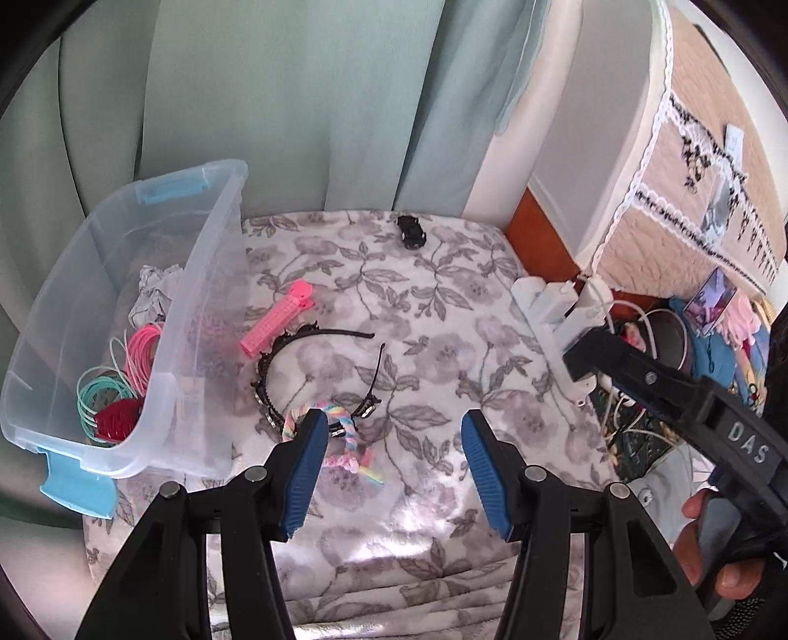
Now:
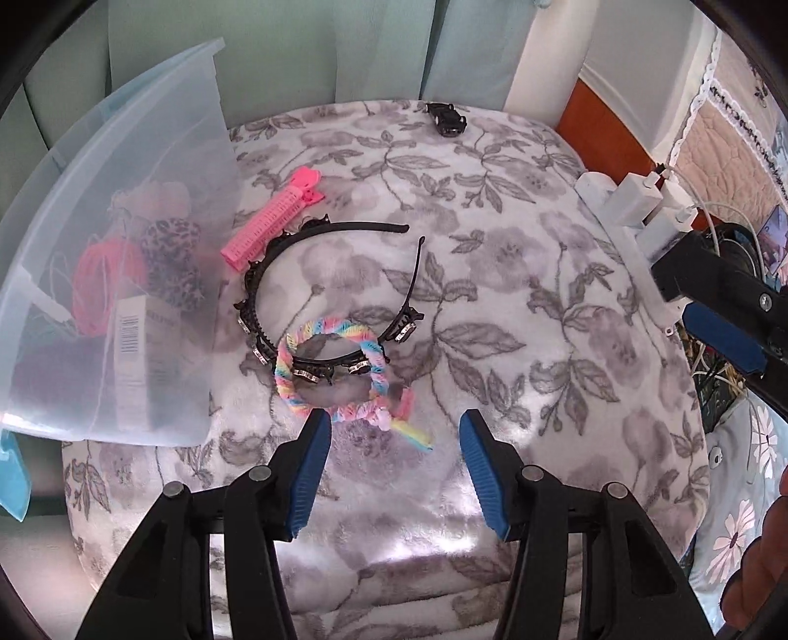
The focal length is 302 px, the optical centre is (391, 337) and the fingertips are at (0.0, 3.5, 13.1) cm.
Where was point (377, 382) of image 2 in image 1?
[349, 442]
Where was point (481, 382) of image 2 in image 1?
[418, 445]
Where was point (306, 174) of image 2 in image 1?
[302, 287]
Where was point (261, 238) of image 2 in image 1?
[269, 335]
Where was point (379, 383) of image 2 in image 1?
[351, 443]
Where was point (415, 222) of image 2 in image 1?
[379, 330]
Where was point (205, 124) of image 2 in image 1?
[228, 232]
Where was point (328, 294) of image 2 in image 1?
[317, 382]
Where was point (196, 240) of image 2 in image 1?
[223, 332]
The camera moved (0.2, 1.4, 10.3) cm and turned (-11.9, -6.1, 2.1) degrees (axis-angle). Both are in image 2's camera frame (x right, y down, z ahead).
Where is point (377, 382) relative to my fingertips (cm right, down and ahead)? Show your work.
Match in image 1: (349, 442)
Lens distortion: small
Corrected for the turn = (349, 442) rotated by (11.9, 6.1, -2.1) degrees = (385, 376)
Parallax in x = 385 − 377 = 8 px, too small to triangulate
Depth by eye ≈ 17.5 cm
Right of the camera = (x − centre x) × depth ÷ focal length = (377 − 391) × 17.5 ÷ 302 = -0.8 cm
Down from the camera = (y − centre y) × depth ÷ focal length = (382 − 337) × 17.5 ÷ 302 = 2.6 cm
Offset = (right, down, depth) − fingertips = (-0.8, 2.6, 17.5) − (0.0, 3.5, 13.1) = (-0.8, -0.9, 4.4) cm
Would the fingertips close on that exact spot? no
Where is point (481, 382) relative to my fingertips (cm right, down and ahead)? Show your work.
Match in image 1: (418, 445)
Lens distortion: small
Corrected for the turn = (418, 445) rotated by (11.9, 6.1, -2.1) degrees = (451, 378)
Parallax in x = 451 − 481 = -30 px
Pixels from centre = 451 − 391 = 60 px
Depth = (focal length × move right − pixels from centre × move ahead) ÷ parallax = (302 × 0.2 − 60 × 10.3) ÷ (-30) = (60.4 − 618) ÷ (-30) = -557.6 ÷ (-30) = 18.6 cm
Right of the camera ≈ 5.8 cm
Down from the camera ≈ 2.9 cm
Offset = (right, down, depth) − fingertips = (5.8, 2.9, 18.6) − (0.0, 3.5, 13.1) = (5.8, -0.6, 5.5) cm
Would the fingertips close on that exact spot? no
